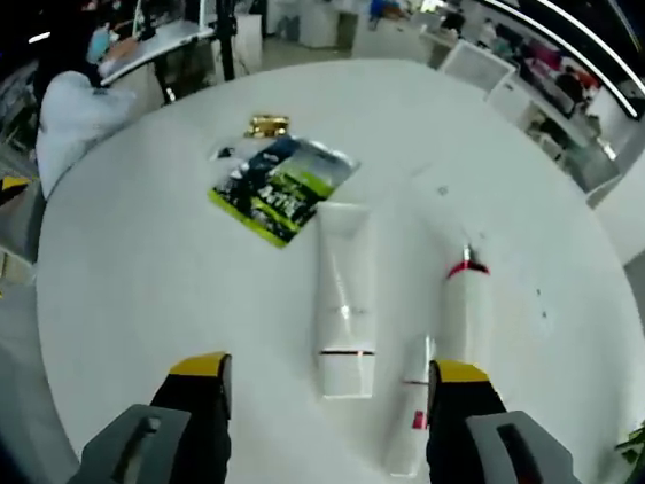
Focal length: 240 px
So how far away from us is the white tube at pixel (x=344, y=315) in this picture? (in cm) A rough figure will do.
18

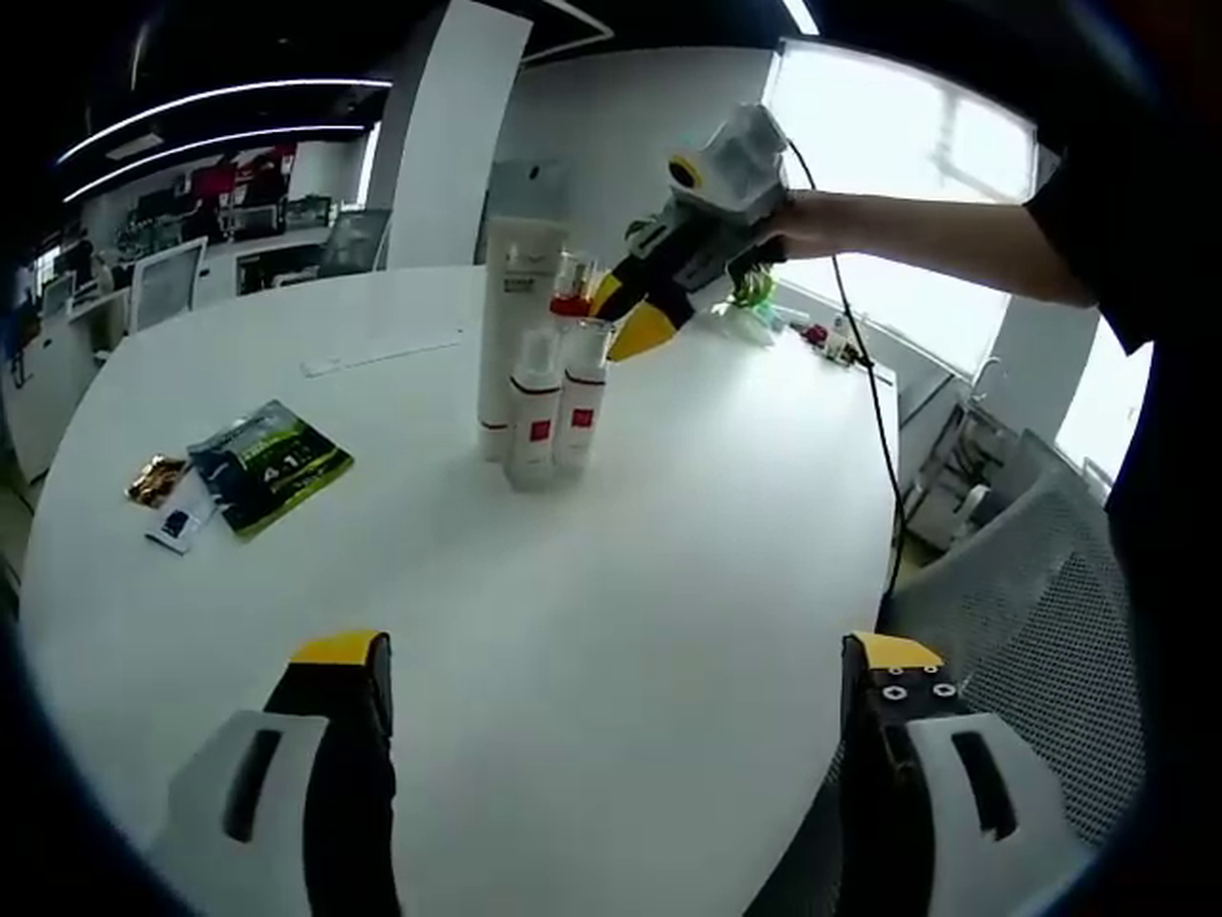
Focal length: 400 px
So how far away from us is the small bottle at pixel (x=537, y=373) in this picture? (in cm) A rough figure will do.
25

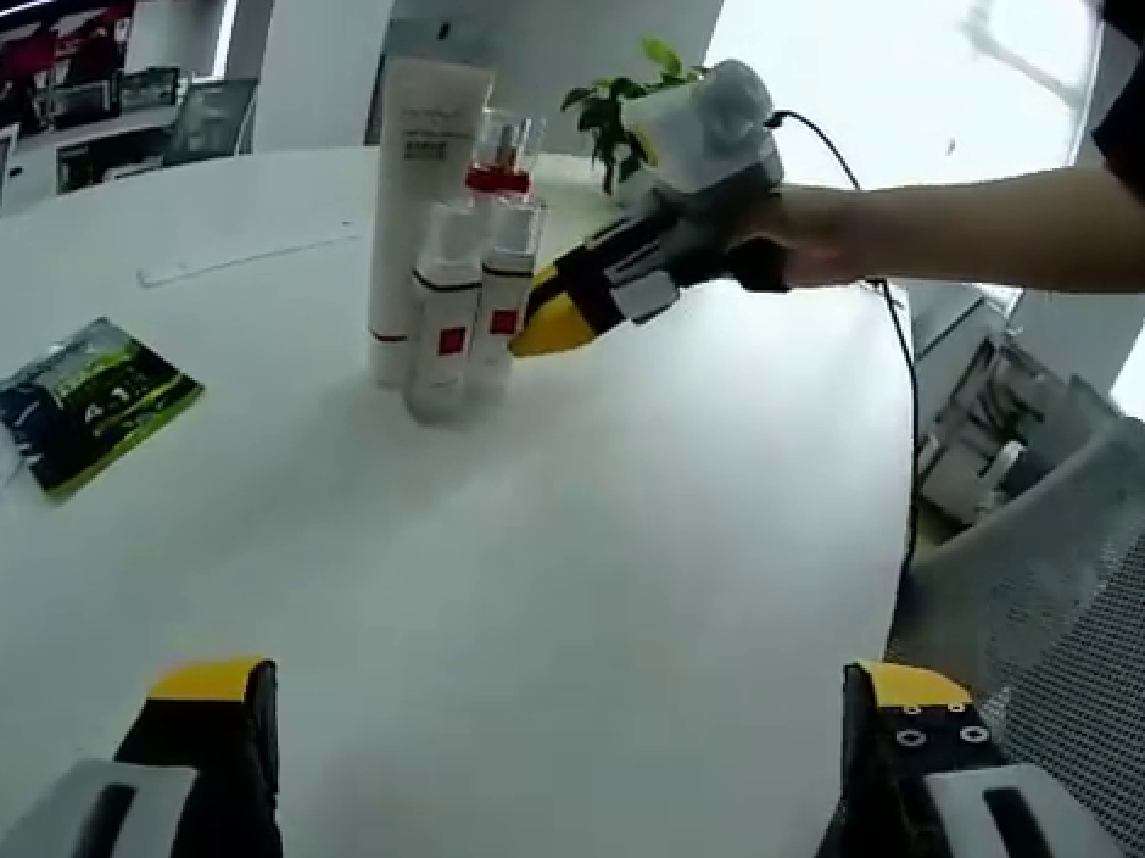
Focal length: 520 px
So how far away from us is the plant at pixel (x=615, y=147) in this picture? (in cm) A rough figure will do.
85

